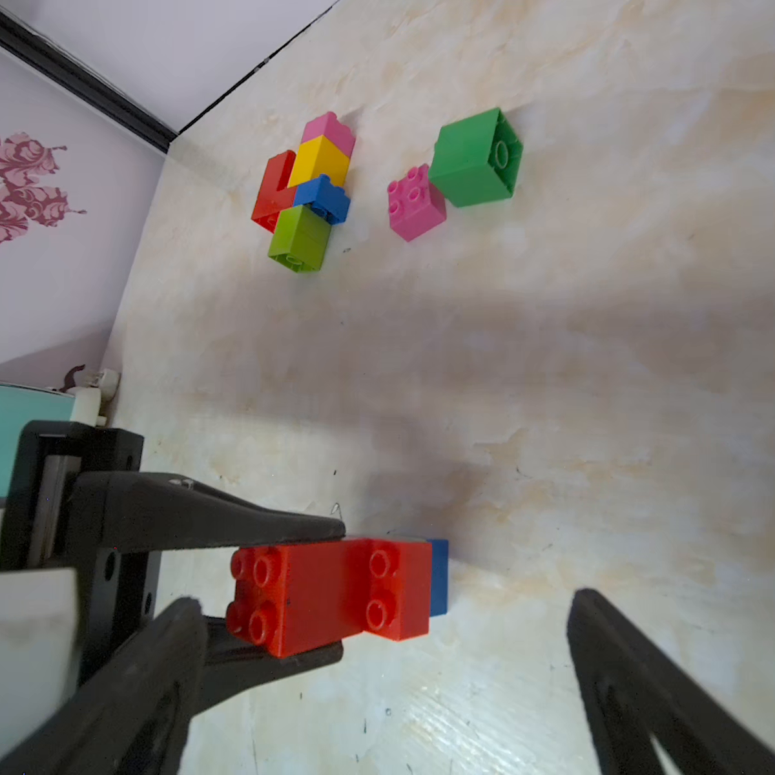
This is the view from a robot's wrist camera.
(1) Q: in the gripper's frame, how should the end effector translate to align with the green brick @ x=476, y=156?
Options: left 4.7 centimeters, down 8.1 centimeters | left 4.7 centimeters, up 8.1 centimeters | right 4.7 centimeters, down 8.1 centimeters | right 4.7 centimeters, up 8.1 centimeters
Solution: right 4.7 centimeters, up 8.1 centimeters
(2) Q: in the gripper's frame, how should the end effector translate to align with the loose pink brick @ x=415, y=201?
Options: right 1.6 centimeters, up 5.6 centimeters | right 1.6 centimeters, down 5.6 centimeters
Solution: right 1.6 centimeters, up 5.6 centimeters
(3) How far should the end effector advance along its axis to be level with the loose pink brick @ x=415, y=201?
Options: 37.8 centimeters | 64.3 centimeters | 109.4 centimeters | 22.2 centimeters
Solution: 22.2 centimeters
(4) Forward distance along the approach axis, fingertips to the green brick @ x=476, y=156?
Options: 19.6 centimeters | 9.5 centimeters | 4.6 centimeters
Solution: 19.6 centimeters
